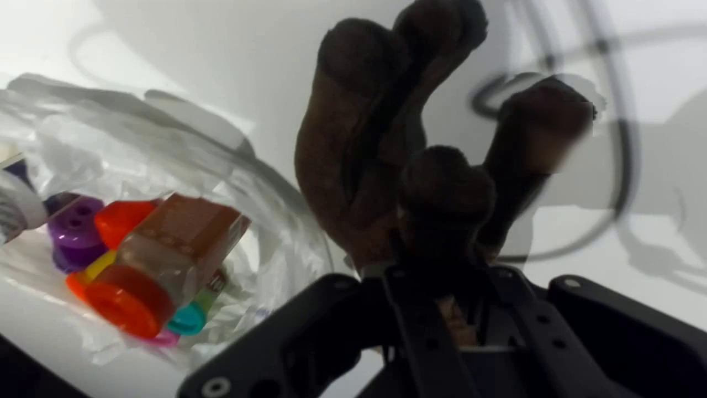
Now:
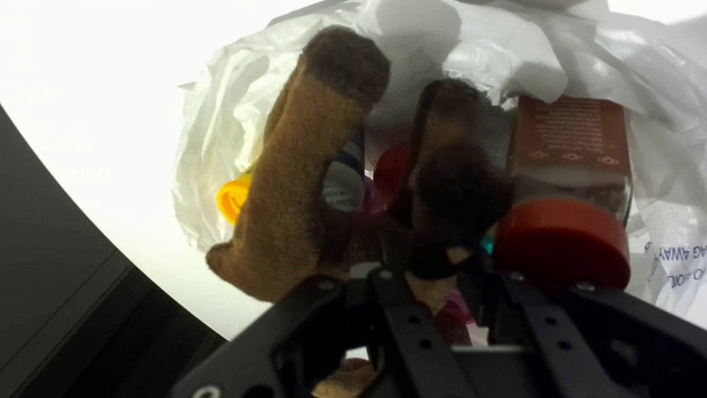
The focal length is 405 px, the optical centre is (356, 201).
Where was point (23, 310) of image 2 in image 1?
out of view
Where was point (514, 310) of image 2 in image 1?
on the gripper
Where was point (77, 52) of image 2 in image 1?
out of view
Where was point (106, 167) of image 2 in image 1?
out of view
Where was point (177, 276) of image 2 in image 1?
out of view
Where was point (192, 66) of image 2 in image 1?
out of view
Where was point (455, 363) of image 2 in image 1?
on the gripper
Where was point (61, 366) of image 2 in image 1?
out of view
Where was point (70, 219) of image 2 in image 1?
out of view
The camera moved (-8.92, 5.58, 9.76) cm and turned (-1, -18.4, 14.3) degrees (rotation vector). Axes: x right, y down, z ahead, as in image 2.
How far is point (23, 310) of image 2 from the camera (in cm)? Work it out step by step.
In image 1: out of view, so can't triangulate
Depth: about 173.5 cm
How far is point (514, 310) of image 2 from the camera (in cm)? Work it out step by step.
In image 1: it moves with the camera, so can't triangulate
Depth: about 10.7 cm
